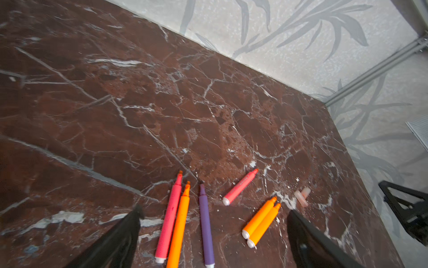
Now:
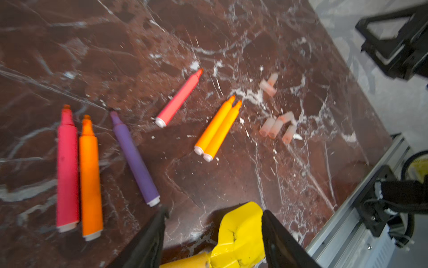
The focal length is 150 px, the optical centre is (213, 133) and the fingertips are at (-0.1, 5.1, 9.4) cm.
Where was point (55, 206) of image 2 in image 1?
[157, 241]
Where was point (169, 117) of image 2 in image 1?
[232, 199]
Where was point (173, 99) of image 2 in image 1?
[236, 185]
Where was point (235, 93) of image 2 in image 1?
[276, 195]
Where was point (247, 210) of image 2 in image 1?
out of view
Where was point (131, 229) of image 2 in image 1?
out of view
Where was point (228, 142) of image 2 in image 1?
[265, 235]
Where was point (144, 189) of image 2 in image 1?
[208, 252]
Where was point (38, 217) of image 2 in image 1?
[145, 243]
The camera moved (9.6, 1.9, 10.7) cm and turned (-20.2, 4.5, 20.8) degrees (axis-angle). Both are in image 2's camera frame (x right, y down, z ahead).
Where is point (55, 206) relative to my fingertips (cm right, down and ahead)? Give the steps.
In image 1: (157, 241)
Lens distortion: small
Corrected for the turn = (157, 241) rotated by (20.2, -4.5, -20.8) degrees = (182, 189)
Disparity in x = 182 - 55 = 127 px
Pixels from centre = 182 - 213 = -31 px
Depth = (focal length * move right - pixels from centre * move ahead) / disparity = (150 * 9.6 - (-31) * 10.7) / 127 = (1440 - (-331.7)) / 127 = 1771.7 / 127 = 14.0 cm
Right of the camera: about -14.7 cm
Down from the camera: about 6.4 cm
Offset = (right, down, depth) - fingertips = (-14.7, 6.4, 14.0) - (-0.1, 5.1, 9.4) = (-14.6, 1.3, 4.6) cm
Between the fingers? no
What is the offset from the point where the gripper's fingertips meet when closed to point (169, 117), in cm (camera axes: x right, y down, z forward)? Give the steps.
In image 1: (232, 199)
Lens distortion: small
Corrected for the turn = (232, 199) rotated by (20.2, -4.5, -20.8) degrees = (230, 135)
Disparity in x = 230 - 169 = 61 px
Pixels from centre = 230 - 213 = 17 px
Depth = (focal length * move right - pixels from centre * move ahead) / disparity = (150 * 9.6 - 17 * 10.7) / 61 = (1440 - 181.9) / 61 = 1258.1 / 61 = 20.6 cm
Right of the camera = (x - centre x) * depth / focal length = (169 - 213) * 20.6 / 150 = -6.0 cm
Down from the camera = (y - centre y) * depth / focal length = (117 - 133) * 20.6 / 150 = -2.2 cm
Offset = (right, down, depth) - fingertips = (-6.0, -2.2, 20.6) - (-0.1, 5.1, 9.4) = (-5.9, -7.3, 11.2) cm
Between the fingers? no
